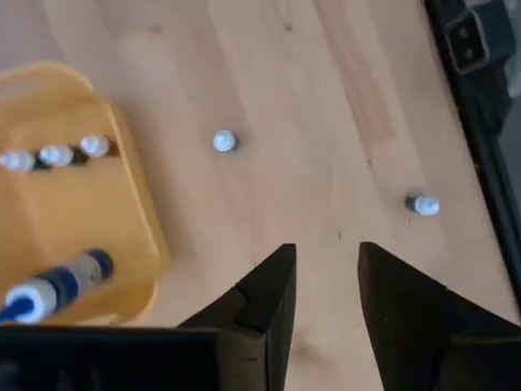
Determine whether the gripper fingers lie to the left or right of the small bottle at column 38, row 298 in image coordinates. Right.
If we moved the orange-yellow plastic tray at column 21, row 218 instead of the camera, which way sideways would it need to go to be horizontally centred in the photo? Right.
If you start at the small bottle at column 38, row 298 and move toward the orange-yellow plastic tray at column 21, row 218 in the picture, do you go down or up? Up.
